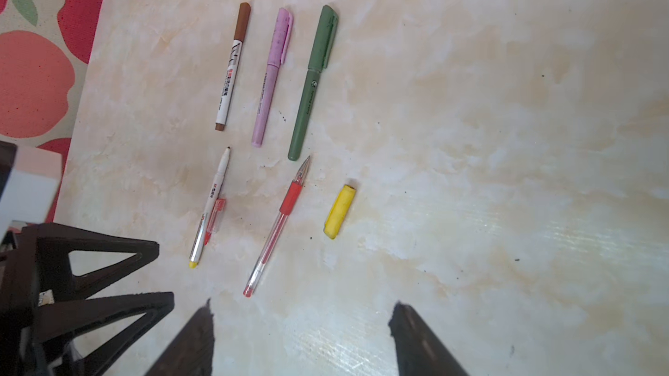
**Question:** to get to the brown cap at pixel <243, 22>, which way does the gripper go and how far on each axis
Tell me briefly.
**Answer:** 0.065 m left, 0.045 m up and 0.322 m forward from the fingertips.

